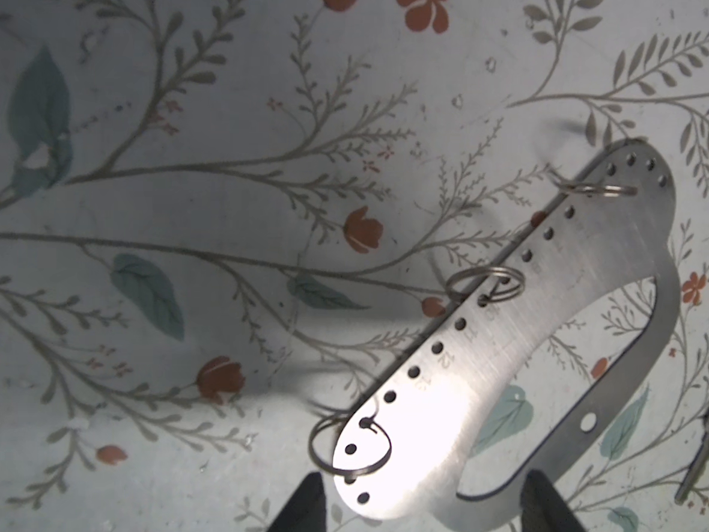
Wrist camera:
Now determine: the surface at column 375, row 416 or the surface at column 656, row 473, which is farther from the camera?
the surface at column 656, row 473
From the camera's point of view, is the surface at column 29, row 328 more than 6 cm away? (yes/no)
yes
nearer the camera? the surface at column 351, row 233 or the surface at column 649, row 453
the surface at column 351, row 233
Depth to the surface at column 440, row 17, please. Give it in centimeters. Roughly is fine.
11 cm
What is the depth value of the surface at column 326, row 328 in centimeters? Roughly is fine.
12 cm
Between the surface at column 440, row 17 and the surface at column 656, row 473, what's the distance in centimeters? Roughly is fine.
19 cm
